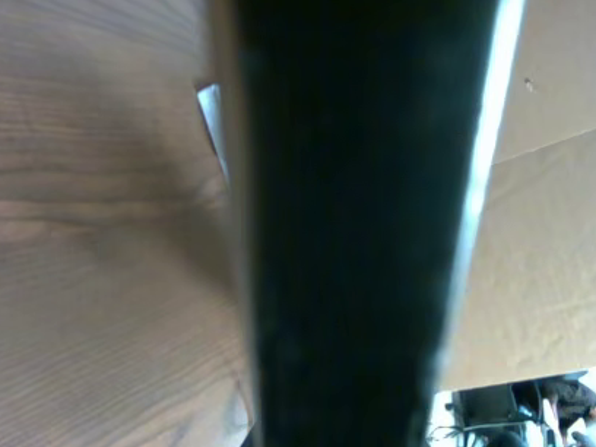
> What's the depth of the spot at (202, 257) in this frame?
It's roughly 50.2 centimetres from the lens.
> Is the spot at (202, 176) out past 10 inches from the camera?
Yep.
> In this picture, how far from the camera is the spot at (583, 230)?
I'd say 79.1 centimetres.
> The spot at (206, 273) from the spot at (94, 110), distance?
It comes to 18.8 centimetres.
